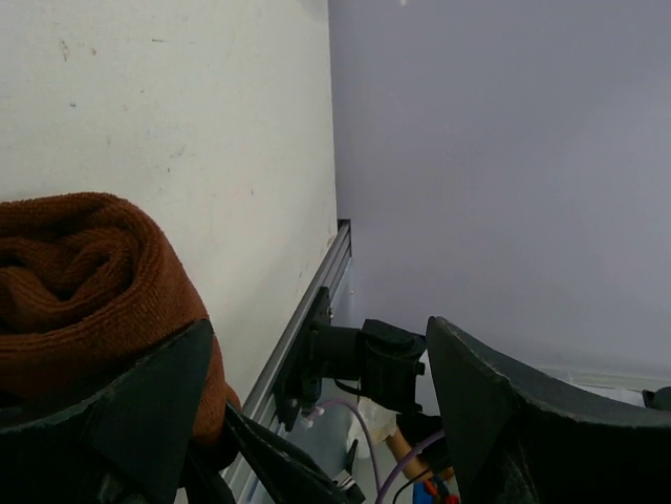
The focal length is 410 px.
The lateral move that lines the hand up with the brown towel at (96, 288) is 2 in to the left.
